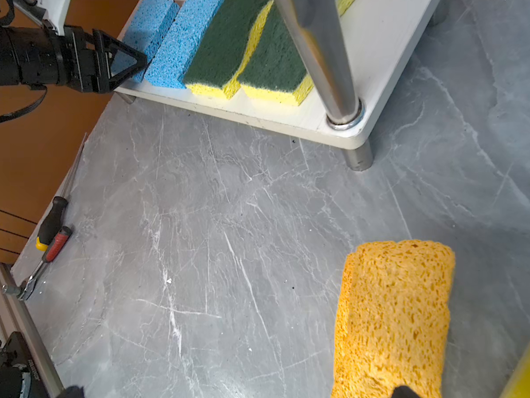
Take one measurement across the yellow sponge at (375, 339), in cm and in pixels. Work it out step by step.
Real size ~ 7.1 cm
Endpoints: (335, 336), (445, 346)
Apparent size = sqrt((445 - 335)**2 + (346 - 336)**2) = 110 px
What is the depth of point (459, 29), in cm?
28.1
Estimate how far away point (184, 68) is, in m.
0.357
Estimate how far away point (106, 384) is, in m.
0.367
